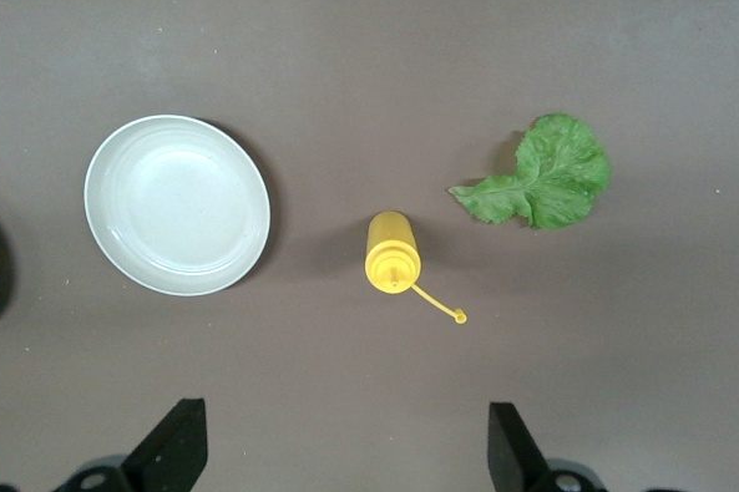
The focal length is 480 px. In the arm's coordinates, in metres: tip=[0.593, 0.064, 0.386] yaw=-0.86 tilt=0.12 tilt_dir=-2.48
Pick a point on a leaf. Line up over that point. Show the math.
Leaf: pixel (556, 184)
Spot straight below the gripper: (371, 210)
Offset right in the image ≈ 0.201 m
Offset up in the image ≈ 0.028 m
Image right, in the arm's axes = (cos(yaw), sin(yaw)) = (cos(-0.86), sin(-0.86)) = (0.652, -0.758)
Image up, in the arm's axes = (-sin(yaw), cos(yaw)) = (0.758, 0.652)
Move = offset right × image right + offset up × image up = 0.201 × (0.652, -0.758) + 0.028 × (0.758, 0.652) = (0.152, -0.134) m
Goal = tip + move = (0.593, 0.064) + (0.152, -0.134) = (0.745, -0.070) m
Distance to move = √(0.152² + (-0.134)²) = 0.203 m
Lined up to begin with (within 0.02 m)? 0.203 ≥ 0.02, so no
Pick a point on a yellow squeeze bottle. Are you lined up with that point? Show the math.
Yellow squeeze bottle: pixel (393, 253)
Spot straight below the gripper: (371, 210)
Offset right in the image ≈ 0.020 m
Offset up in the image ≈ -0.011 m
Image right, in the arm's axes = (cos(yaw), sin(yaw)) = (cos(-0.86), sin(-0.86)) = (0.652, -0.758)
Image up, in the arm's axes = (-sin(yaw), cos(yaw)) = (0.758, 0.652)
Move = offset right × image right + offset up × image up = 0.020 × (0.652, -0.758) + (-0.011) × (0.758, 0.652) = (0.005, -0.022) m
Goal = tip + move = (0.593, 0.064) + (0.005, -0.022) = (0.598, 0.042) m
Distance to move = √(0.005² + (-0.022)²) = 0.023 m
Lined up (within 0.02 m)? 0.023 ≥ 0.02, so no
